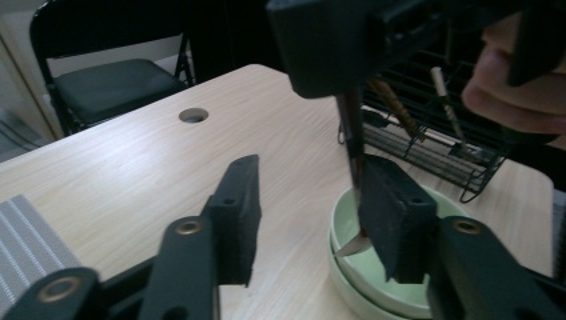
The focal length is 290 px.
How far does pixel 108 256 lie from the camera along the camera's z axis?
0.285m

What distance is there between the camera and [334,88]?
0.089 m

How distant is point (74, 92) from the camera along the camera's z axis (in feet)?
3.138

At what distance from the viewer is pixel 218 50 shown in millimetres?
1511

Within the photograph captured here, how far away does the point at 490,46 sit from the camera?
0.135 meters

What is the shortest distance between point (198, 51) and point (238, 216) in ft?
5.298

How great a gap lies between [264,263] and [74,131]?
2.883 ft

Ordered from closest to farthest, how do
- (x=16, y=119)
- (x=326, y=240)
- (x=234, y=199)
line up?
1. (x=234, y=199)
2. (x=326, y=240)
3. (x=16, y=119)

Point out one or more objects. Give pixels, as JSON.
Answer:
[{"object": "spoon", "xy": [351, 143]}, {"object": "green bowls", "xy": [401, 294]}]

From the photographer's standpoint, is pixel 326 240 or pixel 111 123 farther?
pixel 111 123

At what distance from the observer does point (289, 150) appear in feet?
1.438

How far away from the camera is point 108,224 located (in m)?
0.314

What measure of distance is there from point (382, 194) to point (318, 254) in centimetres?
23.9

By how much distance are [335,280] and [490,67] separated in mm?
192

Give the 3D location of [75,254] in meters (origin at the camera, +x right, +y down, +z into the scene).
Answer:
(-0.206, 0.095, 0.285)

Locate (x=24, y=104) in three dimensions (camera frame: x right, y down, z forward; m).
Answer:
(-1.105, -0.235, 1.229)

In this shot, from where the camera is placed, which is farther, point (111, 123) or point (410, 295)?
point (111, 123)

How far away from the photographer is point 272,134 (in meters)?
0.466
